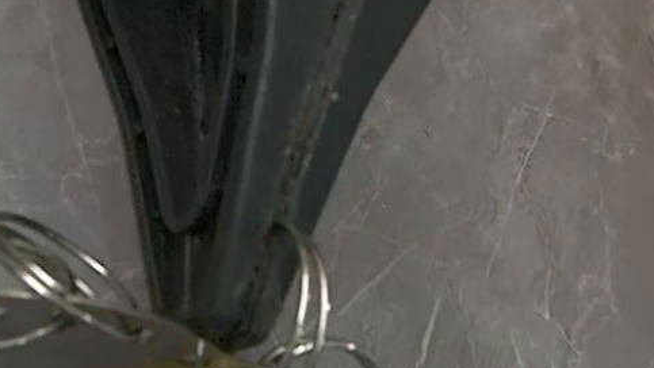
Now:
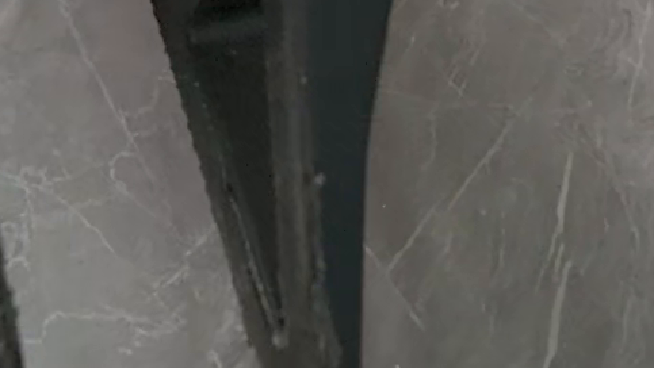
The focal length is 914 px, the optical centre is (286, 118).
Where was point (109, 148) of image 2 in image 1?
[63, 164]
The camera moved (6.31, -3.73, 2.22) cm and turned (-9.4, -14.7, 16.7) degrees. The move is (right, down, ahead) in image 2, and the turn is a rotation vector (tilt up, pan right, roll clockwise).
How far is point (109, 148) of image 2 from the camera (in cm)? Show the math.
Same point in image 1: (63, 164)
Lens distortion: small
With the camera's turn undone = (63, 164) rotated by (9.4, 14.7, -16.7) degrees = (299, 43)
Shift in x = 299 - 109 = 190 px
Pixels from centre = 299 - 286 = 13 px
Depth = (focal length * move right - pixels from centre * move ahead) / shift = (914 * 6.31 - 13 * 2.22) / 190 = (5767.34 - 28.86) / 190 = 5738.48 / 190 = 30.2 cm
